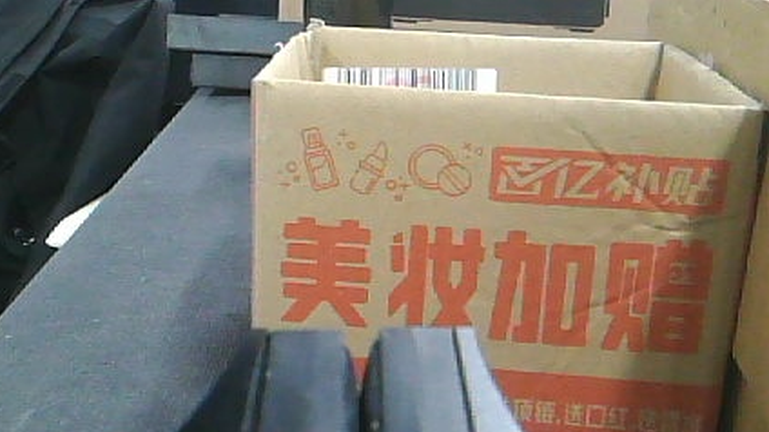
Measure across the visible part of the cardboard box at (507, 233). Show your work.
Actual span ≈ 19.9 cm
Edges: (254, 211), (742, 255)
Span in pixels = √((742 − 254)² + (255 − 211)²) = 490 px
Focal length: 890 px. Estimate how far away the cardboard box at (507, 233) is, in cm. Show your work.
Distance = focal length × actual span ÷ span in pixels = 890 × 19.9 ÷ 490 = 36.1 cm
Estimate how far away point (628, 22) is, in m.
0.90
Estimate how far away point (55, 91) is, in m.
0.99
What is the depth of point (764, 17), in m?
0.37
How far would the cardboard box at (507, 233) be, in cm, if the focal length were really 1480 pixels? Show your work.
Distance = focal length × actual span ÷ span in pixels = 1480 × 19.9 ÷ 490 = 60.1 cm
